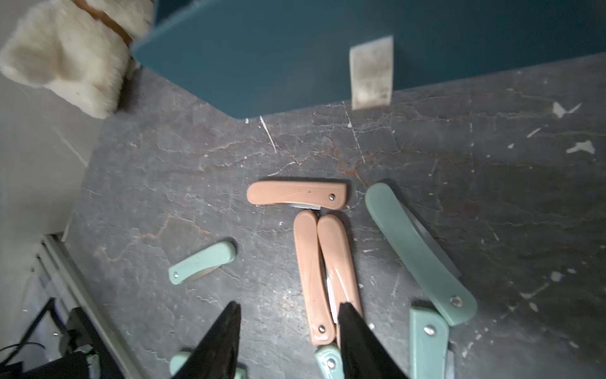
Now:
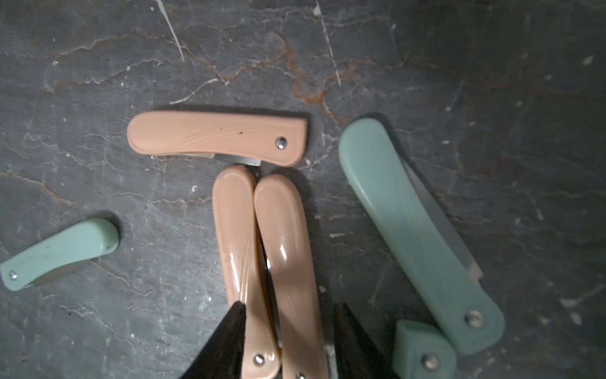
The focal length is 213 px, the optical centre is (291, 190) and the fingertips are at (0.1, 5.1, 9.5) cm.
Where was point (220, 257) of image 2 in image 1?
[297, 265]
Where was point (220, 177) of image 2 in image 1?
[297, 216]
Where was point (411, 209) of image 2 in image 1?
[410, 234]
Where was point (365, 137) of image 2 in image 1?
[379, 192]
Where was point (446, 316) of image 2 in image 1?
[437, 300]
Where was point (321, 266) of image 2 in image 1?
[359, 270]
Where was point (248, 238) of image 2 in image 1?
[314, 251]
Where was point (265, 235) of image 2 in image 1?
[324, 249]
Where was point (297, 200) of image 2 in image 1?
[342, 229]
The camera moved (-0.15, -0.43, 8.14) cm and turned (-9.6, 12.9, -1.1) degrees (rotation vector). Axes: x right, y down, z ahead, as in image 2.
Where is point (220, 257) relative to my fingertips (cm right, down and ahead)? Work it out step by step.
In image 1: (297, 265)
Lens distortion: small, but non-square pixels can throw off triangulation
Estimated depth ≈ 10.8 cm
Right of the camera ≈ -3.6 cm
Down from the camera ≈ 3.2 cm
From the fingertips = (right, down, depth) - fingertips = (-3.6, 3.2, 10.8) - (0.1, 5.1, 9.5) = (-3.7, -1.9, 1.3) cm
If I closed now, would that point be between the fingertips? no
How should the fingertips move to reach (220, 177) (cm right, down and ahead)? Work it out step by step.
In image 1: (297, 216)
Lens distortion: small
With the camera's turn undone = (297, 216) rotated by (9.6, -12.9, 1.1) degrees = (248, 180)
Disparity in x = 248 - 220 = 28 px
Pixels from centre = 248 - 291 = -43 px
Depth = (focal length * move right - pixels from centre * move ahead) / disparity = (213 * (-0.15) - (-43) * 8.14) / 28 = (-31.95 - (-350.02)) / 28 = 318.07 / 28 = 11.4 cm
Right of the camera = (x - centre x) * depth / focal length = (220 - 291) * 11.4 / 213 = -3.8 cm
Down from the camera = (y - centre y) * depth / focal length = (177 - 190) * 11.4 / 213 = -0.7 cm
From the fingertips = (right, down, depth) - fingertips = (-3.8, -0.7, 11.4) - (0.1, 5.1, 9.5) = (-3.9, -5.8, 1.9) cm
If I closed now, would that point be between the fingertips? no
